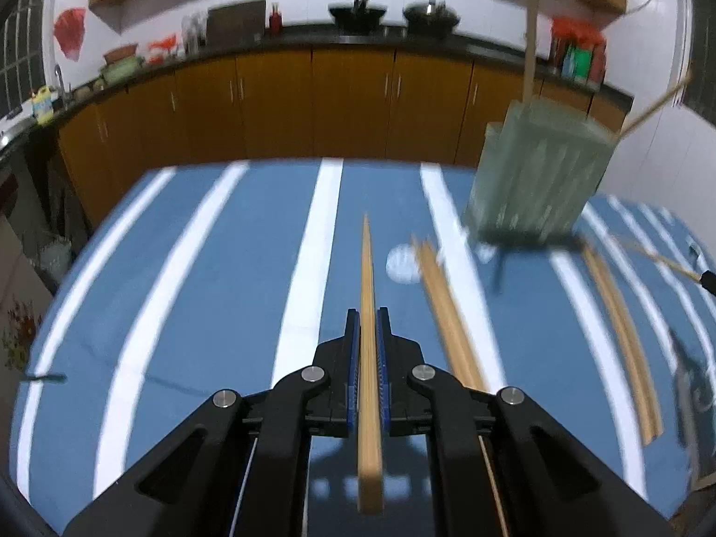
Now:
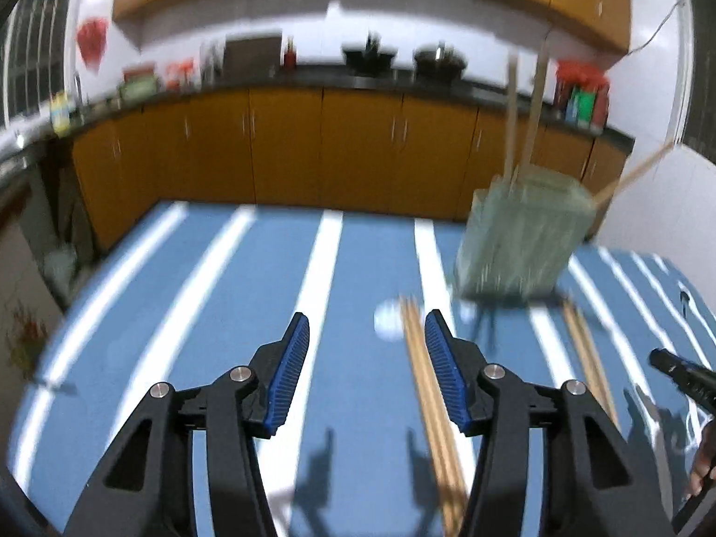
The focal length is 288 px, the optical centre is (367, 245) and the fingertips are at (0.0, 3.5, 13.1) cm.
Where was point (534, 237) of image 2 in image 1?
[553, 172]
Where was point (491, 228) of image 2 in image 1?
[508, 160]
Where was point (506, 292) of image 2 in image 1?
[524, 233]
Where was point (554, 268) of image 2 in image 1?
[573, 209]
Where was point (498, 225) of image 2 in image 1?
[517, 156]
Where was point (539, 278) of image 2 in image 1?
[557, 219]
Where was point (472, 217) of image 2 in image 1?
[486, 149]
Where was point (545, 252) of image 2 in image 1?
[564, 190]
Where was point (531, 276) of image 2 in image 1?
[549, 216]
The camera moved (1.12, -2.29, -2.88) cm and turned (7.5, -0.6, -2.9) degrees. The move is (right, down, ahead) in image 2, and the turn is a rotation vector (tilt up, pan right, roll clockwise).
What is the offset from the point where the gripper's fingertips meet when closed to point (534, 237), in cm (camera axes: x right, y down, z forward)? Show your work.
Match in image 1: (553, 172)
Lens distortion: too large to triangulate
Estimated depth ≈ 24.5 cm
Right of the camera ≈ 16.1 cm
Down from the camera ≈ -0.7 cm
Offset = (right, down, depth) - fingertips = (16.1, -0.7, 24.5) - (0.0, 3.5, 13.1) = (16.1, -4.2, 11.4) cm
Would the fingertips close on that exact spot? no
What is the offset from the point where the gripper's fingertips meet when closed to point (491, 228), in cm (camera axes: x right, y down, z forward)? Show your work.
Match in image 1: (508, 160)
Lens distortion: too large to triangulate
Estimated depth ≈ 24.2 cm
Right of the camera ≈ 11.1 cm
Down from the camera ≈ -1.5 cm
Offset = (right, down, depth) - fingertips = (11.1, -1.5, 24.2) - (0.0, 3.5, 13.1) = (11.1, -5.0, 11.1) cm
Would the fingertips close on that exact spot? no
